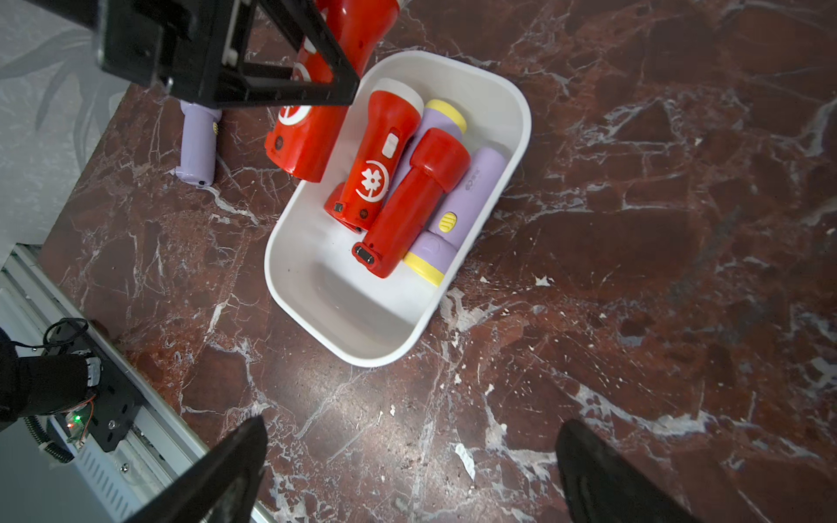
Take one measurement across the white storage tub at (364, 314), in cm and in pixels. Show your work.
True size ≈ 24.6 cm
Edge pixels: (315, 337), (471, 65)
Size in pixels = √((471 - 315)² + (337 - 65)²) = 314 px
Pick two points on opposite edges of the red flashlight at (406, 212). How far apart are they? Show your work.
True size ≈ 12.0 cm
Edge pixels: (369, 270), (455, 137)
Size in pixels = √((455 - 369)² + (270 - 137)²) = 158 px
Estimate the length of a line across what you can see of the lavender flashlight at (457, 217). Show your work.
True size ≈ 11.9 cm
Edge pixels: (419, 274), (500, 153)
Size in pixels = √((500 - 419)² + (274 - 153)²) = 146 px
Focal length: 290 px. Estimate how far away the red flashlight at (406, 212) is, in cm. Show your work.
Distance from the camera = focal length · true size / size in pixels = 290 · 12.0 / 158 = 22.0 cm
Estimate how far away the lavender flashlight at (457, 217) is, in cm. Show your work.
Distance from the camera = focal length · true size / size in pixels = 290 · 11.9 / 146 = 23.6 cm
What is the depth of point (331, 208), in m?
0.284
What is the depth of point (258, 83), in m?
0.133
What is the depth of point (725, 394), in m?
0.213
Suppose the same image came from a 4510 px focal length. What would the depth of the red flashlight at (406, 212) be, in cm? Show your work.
Distance from the camera = focal length · true size / size in pixels = 4510 · 12.0 / 158 = 342.5 cm
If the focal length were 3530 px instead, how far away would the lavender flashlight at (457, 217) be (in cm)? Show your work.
Distance from the camera = focal length · true size / size in pixels = 3530 · 11.9 / 146 = 287.7 cm
